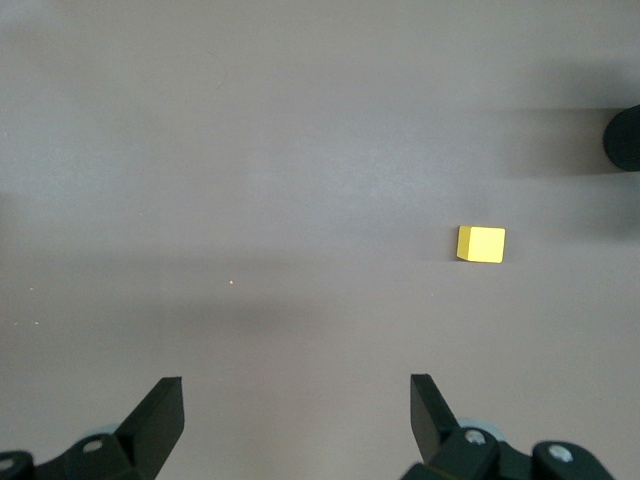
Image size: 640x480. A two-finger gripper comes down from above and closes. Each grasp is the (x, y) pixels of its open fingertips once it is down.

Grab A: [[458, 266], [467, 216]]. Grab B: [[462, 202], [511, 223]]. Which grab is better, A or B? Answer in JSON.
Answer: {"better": "A", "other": "misses"}

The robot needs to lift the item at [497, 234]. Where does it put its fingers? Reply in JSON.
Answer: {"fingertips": [[480, 273], [485, 213]]}

